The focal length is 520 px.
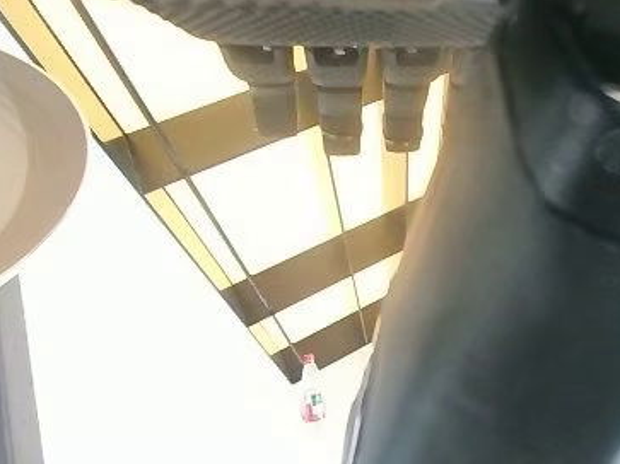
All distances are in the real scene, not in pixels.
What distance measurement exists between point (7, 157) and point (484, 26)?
1.008 feet

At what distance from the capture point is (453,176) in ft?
0.206

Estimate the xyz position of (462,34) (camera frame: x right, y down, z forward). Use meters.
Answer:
(0.020, -0.026, 0.065)

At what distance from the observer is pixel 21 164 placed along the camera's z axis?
0.307 meters

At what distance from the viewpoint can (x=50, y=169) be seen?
0.304m

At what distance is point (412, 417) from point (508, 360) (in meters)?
0.021

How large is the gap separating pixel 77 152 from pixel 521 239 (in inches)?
11.70

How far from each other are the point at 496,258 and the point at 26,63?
35.9 cm

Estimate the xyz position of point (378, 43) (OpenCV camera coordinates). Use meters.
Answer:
(0.010, -0.027, 0.073)

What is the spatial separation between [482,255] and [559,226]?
1.0 cm

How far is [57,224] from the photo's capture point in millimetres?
279

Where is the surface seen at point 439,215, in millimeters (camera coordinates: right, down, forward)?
(17, -2, 66)

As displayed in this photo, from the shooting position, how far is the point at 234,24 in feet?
0.244

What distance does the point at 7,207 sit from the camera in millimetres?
291

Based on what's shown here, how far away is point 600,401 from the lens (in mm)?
63

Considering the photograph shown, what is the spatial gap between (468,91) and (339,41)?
0.92 inches

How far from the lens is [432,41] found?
0.069m

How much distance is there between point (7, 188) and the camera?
29.8 centimetres
